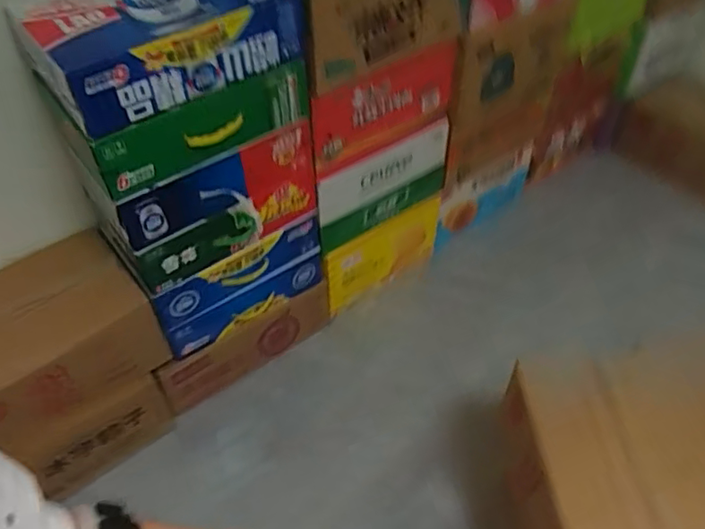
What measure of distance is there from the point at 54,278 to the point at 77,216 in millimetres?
134

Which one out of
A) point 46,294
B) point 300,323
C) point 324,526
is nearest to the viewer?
point 46,294

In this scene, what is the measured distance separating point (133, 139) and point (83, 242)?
369mm

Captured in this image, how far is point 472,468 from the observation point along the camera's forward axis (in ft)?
4.453

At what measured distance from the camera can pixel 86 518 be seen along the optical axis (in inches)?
16.69

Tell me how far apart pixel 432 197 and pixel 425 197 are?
0.030 meters

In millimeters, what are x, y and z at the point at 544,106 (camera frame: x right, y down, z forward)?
(555, -457, 1737)

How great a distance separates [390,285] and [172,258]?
70.1 centimetres

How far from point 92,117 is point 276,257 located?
0.534 metres

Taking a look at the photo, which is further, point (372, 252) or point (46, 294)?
point (372, 252)

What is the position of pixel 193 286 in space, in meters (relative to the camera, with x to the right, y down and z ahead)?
(-0.332, 0.046, 1.236)

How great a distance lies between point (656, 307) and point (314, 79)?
1.227 meters

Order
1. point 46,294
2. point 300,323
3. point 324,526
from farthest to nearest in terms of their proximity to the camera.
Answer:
point 300,323, point 324,526, point 46,294

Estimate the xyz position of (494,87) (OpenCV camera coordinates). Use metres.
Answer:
(0.363, -0.454, 1.538)

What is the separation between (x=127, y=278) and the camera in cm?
119.6

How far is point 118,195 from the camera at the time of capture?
3.320 feet

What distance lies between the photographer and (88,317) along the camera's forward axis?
1137 millimetres

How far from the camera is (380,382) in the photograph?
1.482m

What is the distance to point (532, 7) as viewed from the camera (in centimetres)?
154.4

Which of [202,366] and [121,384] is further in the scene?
[202,366]

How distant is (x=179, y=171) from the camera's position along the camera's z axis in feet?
3.440

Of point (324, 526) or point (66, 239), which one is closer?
point (66, 239)

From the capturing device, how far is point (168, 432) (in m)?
1.427
